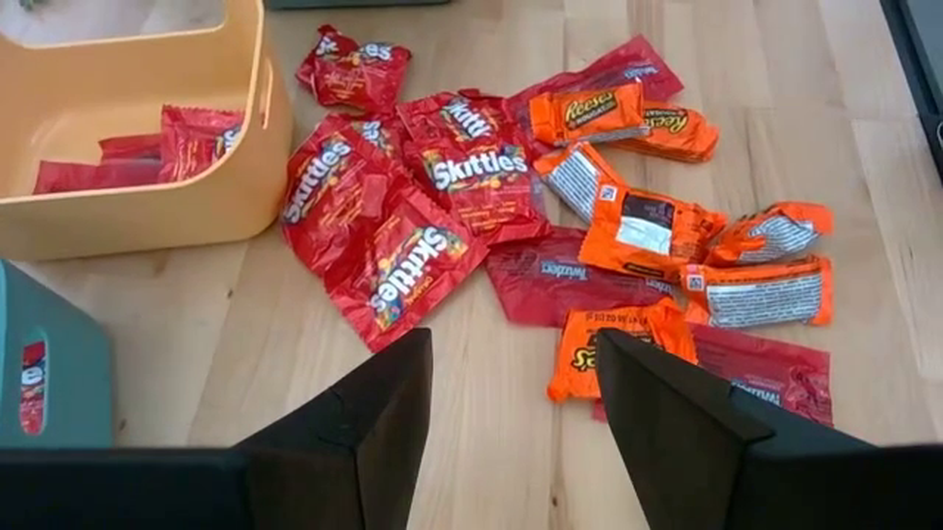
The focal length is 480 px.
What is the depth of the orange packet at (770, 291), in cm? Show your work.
Physical size ≈ 7.5 cm
Opposite edges: (687, 294), (833, 289)
Size in pixels = sqrt((833 - 687)^2 + (294 - 289)^2) = 146 px
Distance from the camera = focal length * physical size / size in pixels = 480 * 7.5 / 146 = 24.7 cm
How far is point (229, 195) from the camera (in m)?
0.24
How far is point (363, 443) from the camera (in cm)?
6.2
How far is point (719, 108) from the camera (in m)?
0.32
